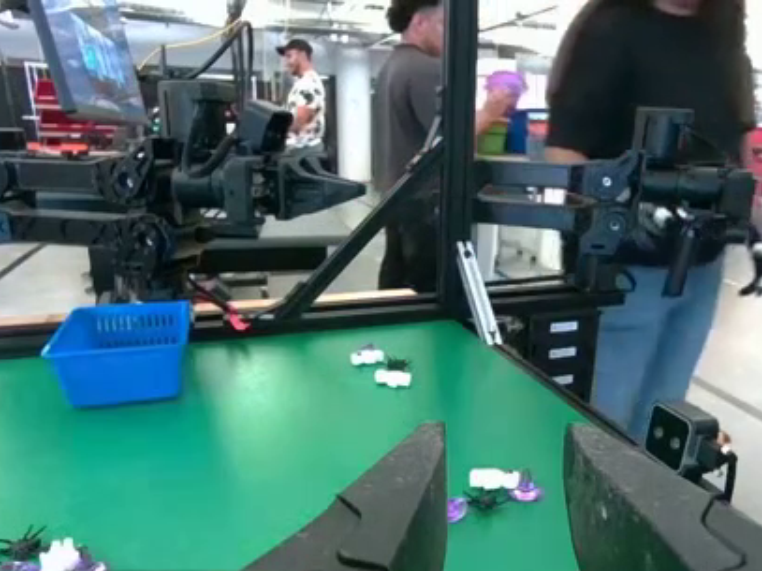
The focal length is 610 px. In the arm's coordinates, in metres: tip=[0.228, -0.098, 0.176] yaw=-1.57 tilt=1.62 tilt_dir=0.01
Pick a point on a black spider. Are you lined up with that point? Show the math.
Black spider: at (21, 551)
Spot straight below the gripper: below the image
Offset right in the image ≈ -0.258 m
Offset up in the image ≈ 0.200 m
Image right, in the arm's axes = (cos(yaw), sin(yaw)) = (cos(-1.57), sin(-1.57)) = (0.001, -1.000)
Image up, in the arm's axes = (-sin(yaw), cos(yaw)) = (1.000, 0.001)
Move = offset right × image right + offset up × image up = -0.258 × (0.001, -1.000) + 0.200 × (1.000, 0.001) = (0.200, 0.258) m
Goal = tip + move = (0.228, -0.098) + (0.200, 0.258) = (0.428, 0.160) m
Length of the move = √(0.200² + 0.258²) = 0.326 m
Lined up (within 0.02 m)? 0.326 ≥ 0.02, so no
